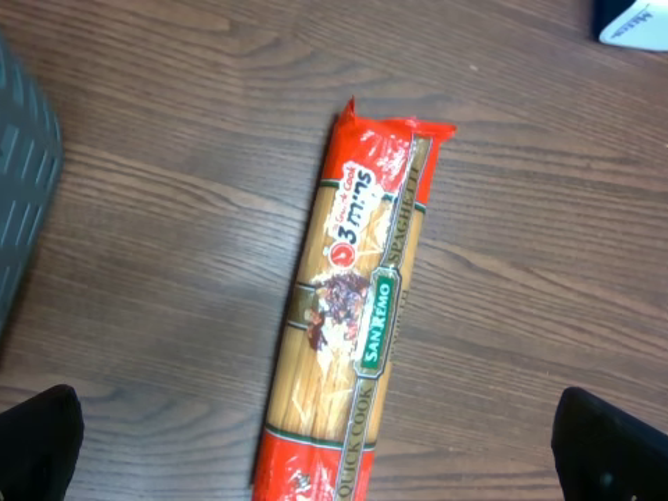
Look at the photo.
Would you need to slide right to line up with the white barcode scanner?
yes
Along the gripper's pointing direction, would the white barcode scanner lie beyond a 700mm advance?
no
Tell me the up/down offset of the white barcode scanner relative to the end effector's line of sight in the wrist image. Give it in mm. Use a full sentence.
To line the gripper up with the white barcode scanner in its own frame, it must move 77mm up.
